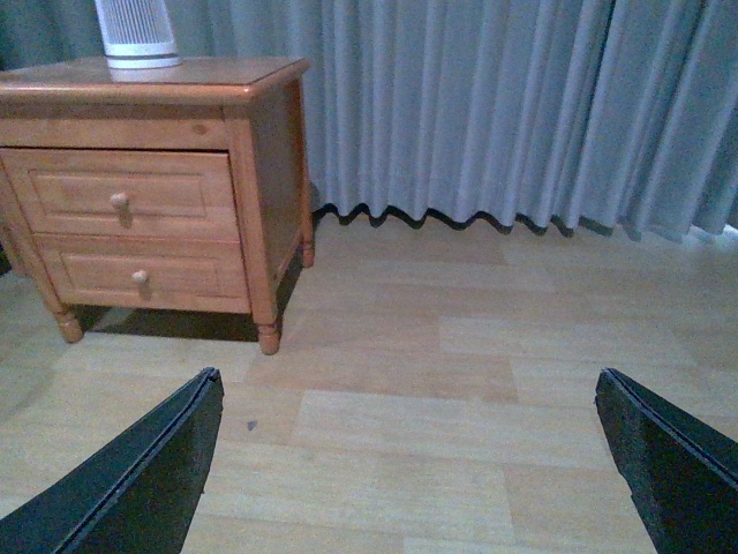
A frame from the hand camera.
Query: Along the viewing direction, how far away is the spot at pixel <65, 450>? Roughly is fine.
Result: 70 cm
Query: What depth does the camera see the spot at pixel <612, 20> at? Roughly is fine.
Result: 101 cm
Query: Of the spot at pixel <431, 358> and the spot at pixel <556, 246>, which is a longer way from the camera?
Result: the spot at pixel <556, 246>
Query: Which is more close to camera, the spot at pixel <450, 259> or the spot at pixel <298, 134>?
Result: the spot at pixel <298, 134>
Query: Let me know the depth of the spot at pixel <709, 144>. Roughly is fine.
Result: 109 cm
Query: In three-dimensional space, how far apart are the spot at pixel <709, 144> and the spot at pixel <298, 134>? Roughly is fine.
Result: 98 cm
